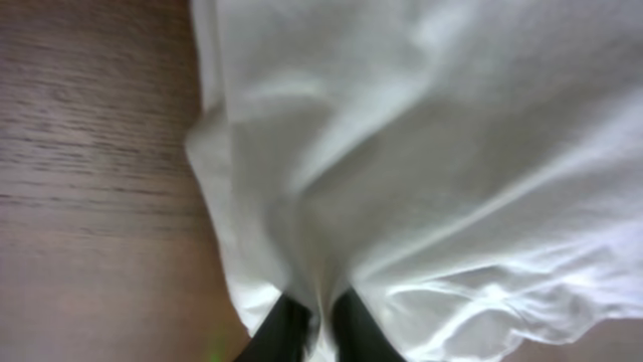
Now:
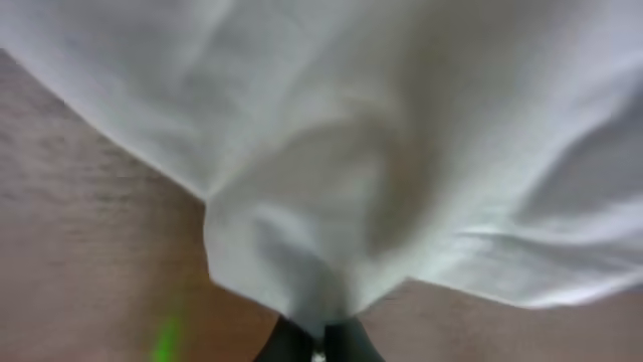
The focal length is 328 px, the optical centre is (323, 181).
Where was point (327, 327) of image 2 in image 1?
on the gripper
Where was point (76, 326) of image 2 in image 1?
out of view
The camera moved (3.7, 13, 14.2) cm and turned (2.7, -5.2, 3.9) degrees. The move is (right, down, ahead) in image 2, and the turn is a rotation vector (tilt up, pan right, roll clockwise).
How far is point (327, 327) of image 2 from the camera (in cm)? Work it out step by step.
Same point in image 1: it moves with the camera, so can't triangulate
Depth by eye ≈ 6.8 cm
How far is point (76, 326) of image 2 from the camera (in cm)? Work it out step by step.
Same point in image 1: out of view, so can't triangulate
Depth by eye ≈ 12.6 cm
